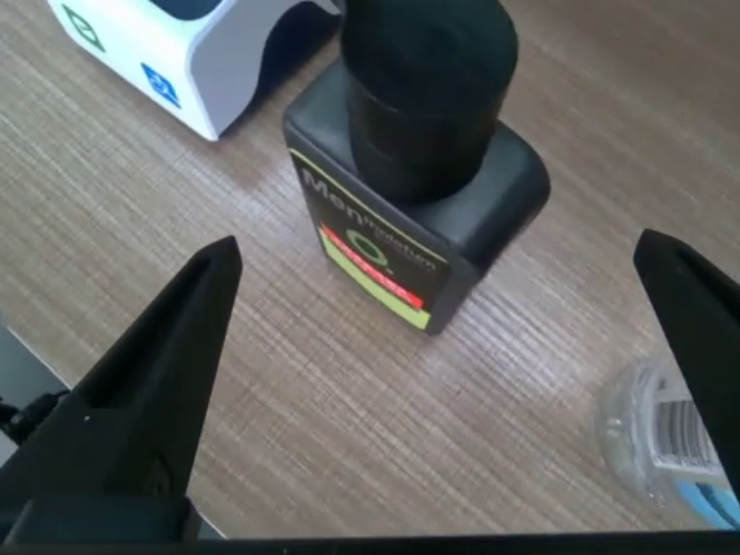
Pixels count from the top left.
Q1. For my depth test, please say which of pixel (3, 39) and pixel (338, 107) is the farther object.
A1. Pixel (3, 39).

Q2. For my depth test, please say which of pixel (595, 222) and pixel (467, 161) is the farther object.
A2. Pixel (595, 222).

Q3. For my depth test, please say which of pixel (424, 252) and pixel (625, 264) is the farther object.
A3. Pixel (625, 264).

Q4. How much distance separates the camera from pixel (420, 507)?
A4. 19.2 cm.

